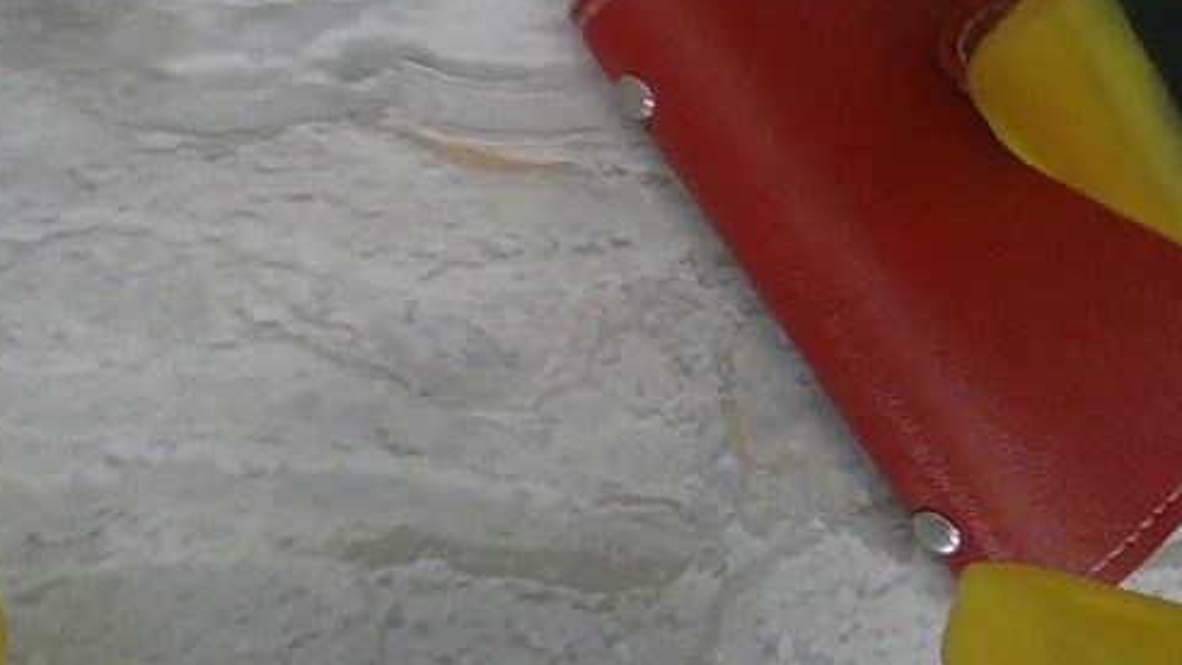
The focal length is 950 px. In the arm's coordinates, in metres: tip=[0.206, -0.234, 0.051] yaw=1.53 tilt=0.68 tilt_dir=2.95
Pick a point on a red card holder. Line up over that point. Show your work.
Red card holder: at (1014, 344)
Where the gripper would land: (438, 579)
Offset right in the picture ≈ 0.077 m
Offset up in the picture ≈ 0.031 m
Picture right, in the arm's axes = (cos(yaw), sin(yaw)) = (cos(1.53), sin(1.53)) = (0.041, 0.999)
Picture up, in the arm's axes = (-sin(yaw), cos(yaw)) = (-0.999, 0.041)
Move = offset right × picture right + offset up × picture up = 0.077 × (0.041, 0.999) + 0.031 × (-0.999, 0.041) = (-0.028, 0.078) m
New position = tip + move = (0.206, -0.234) + (-0.028, 0.078) = (0.178, -0.156) m
Distance to move = √((-0.028)² + 0.078²) = 0.083 m
Lined up before the move (within 0.02 m)? 0.083 ≥ 0.02, so no
